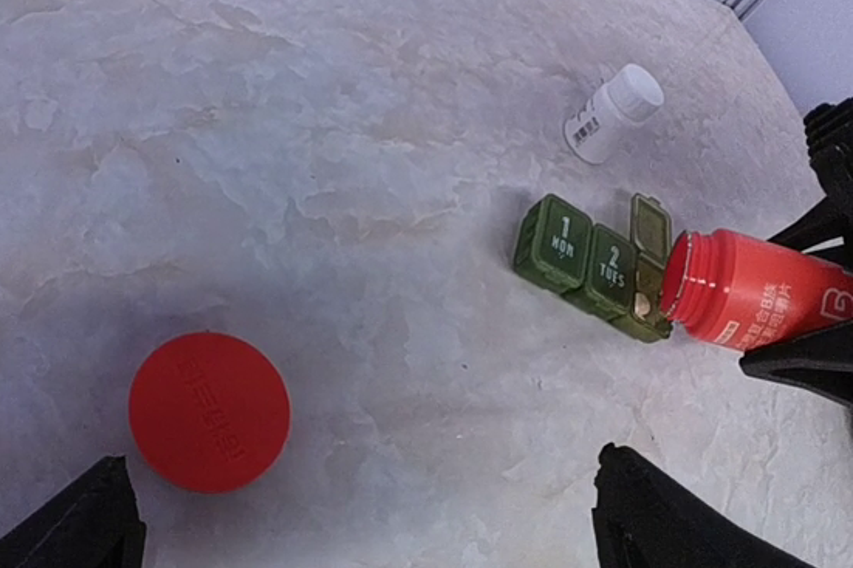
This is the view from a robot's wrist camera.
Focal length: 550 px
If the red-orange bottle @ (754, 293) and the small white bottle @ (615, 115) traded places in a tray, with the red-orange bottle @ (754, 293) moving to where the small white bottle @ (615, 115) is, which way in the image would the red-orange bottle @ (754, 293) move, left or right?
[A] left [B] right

[A]

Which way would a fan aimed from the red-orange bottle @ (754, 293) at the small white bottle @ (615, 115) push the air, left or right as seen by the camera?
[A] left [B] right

[A]

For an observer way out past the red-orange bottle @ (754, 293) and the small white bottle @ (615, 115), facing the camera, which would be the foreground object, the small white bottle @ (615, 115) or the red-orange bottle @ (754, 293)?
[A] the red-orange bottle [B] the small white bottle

[B]

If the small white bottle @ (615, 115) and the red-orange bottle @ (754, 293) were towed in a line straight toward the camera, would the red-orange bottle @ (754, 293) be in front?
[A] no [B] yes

[B]

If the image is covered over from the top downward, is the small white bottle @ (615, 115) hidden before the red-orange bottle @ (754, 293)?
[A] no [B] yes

[B]

